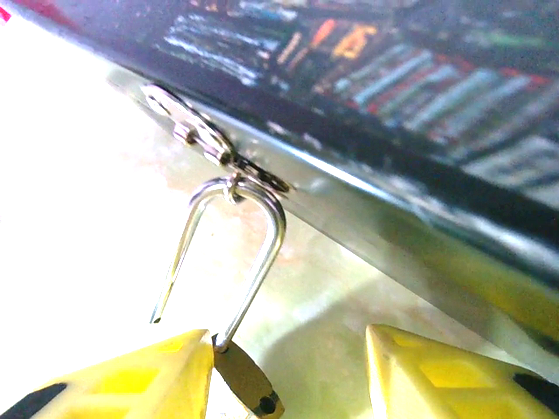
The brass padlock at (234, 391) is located 0.02 meters from the end effector's fingertips.
